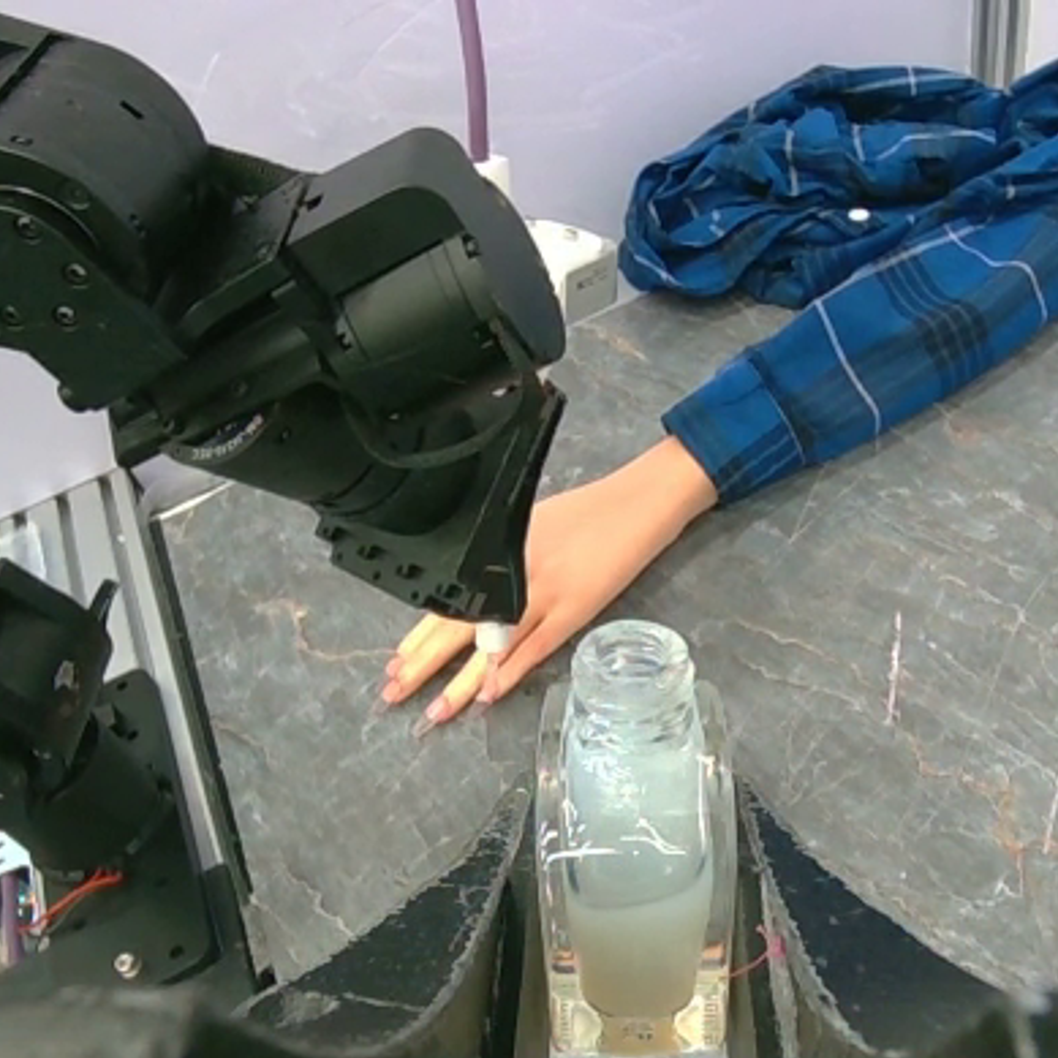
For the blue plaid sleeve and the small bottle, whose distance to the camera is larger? The blue plaid sleeve is farther.
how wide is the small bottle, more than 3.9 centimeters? nope
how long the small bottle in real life My estimate is 4.8 centimeters.
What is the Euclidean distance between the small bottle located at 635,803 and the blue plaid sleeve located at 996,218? Best guess: 62.5 centimeters.
